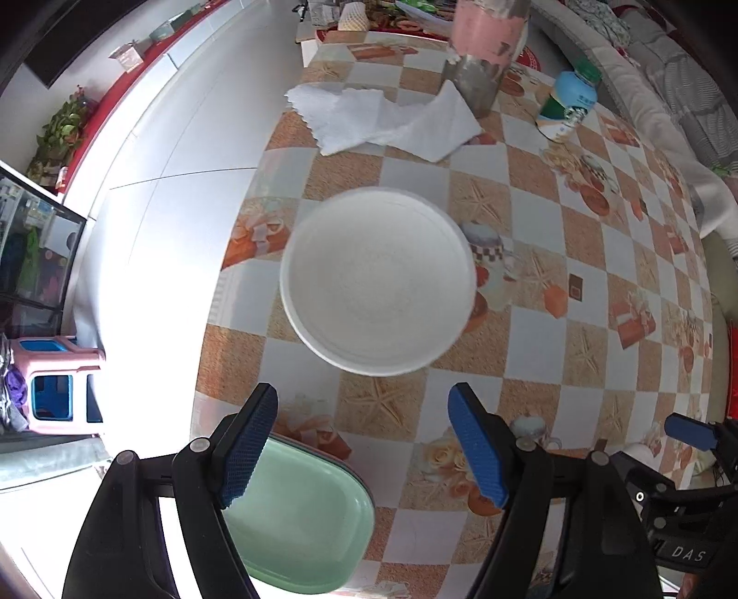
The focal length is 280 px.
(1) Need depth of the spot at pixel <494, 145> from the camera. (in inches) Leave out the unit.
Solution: 10.2
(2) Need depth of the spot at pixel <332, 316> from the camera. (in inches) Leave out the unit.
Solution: 8.8
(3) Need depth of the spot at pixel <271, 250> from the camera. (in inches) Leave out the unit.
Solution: 9.6
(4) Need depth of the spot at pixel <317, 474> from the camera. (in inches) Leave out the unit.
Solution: 7.9
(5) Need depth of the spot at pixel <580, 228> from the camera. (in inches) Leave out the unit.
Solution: 9.5
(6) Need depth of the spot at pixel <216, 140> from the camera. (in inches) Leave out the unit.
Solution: 39.8
